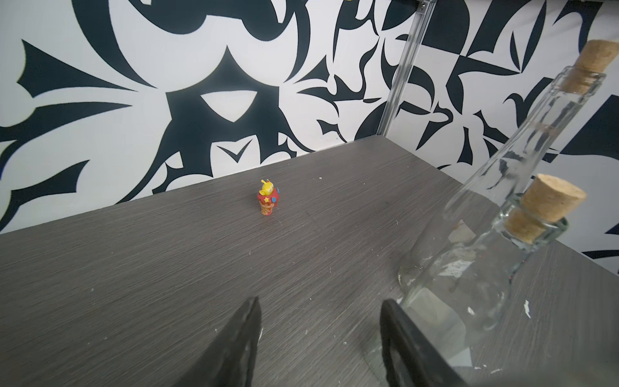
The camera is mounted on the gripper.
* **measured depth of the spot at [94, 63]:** 31.2 cm.
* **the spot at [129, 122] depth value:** 36.9 cm.
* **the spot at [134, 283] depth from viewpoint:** 30.2 cm.
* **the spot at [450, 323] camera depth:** 16.9 cm.
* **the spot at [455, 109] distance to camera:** 67.9 cm.
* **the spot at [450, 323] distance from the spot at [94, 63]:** 52.2 cm.
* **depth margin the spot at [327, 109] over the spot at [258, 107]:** 14.3 cm.
